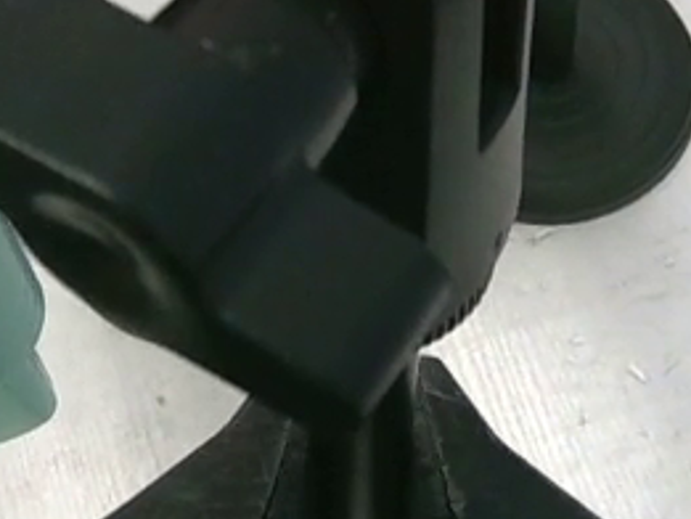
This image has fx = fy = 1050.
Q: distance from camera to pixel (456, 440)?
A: 4.1 inches
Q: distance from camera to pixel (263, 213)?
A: 2.6 inches
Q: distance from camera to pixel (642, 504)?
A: 13.3 inches
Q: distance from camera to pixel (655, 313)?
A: 14.1 inches
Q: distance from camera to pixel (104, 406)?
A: 15.0 inches
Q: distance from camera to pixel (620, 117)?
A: 14.6 inches
